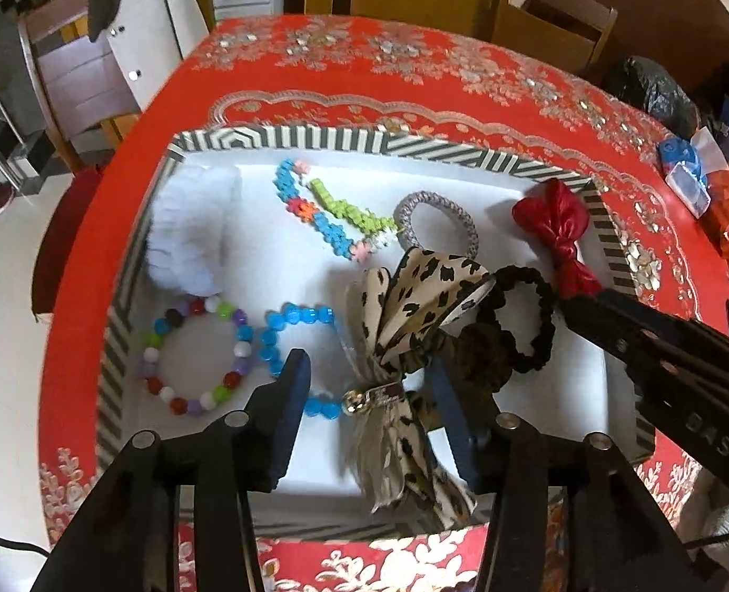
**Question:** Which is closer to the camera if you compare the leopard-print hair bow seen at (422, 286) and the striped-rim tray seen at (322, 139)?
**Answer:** The nearer one is the leopard-print hair bow.

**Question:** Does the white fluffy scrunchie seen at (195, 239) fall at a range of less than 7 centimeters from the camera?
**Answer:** no

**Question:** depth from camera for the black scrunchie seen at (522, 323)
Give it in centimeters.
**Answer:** 19.5 centimeters or so.

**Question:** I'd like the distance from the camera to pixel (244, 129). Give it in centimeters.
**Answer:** Depth: 18.1 centimeters.

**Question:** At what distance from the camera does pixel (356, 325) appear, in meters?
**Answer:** It's roughly 0.152 meters from the lens.

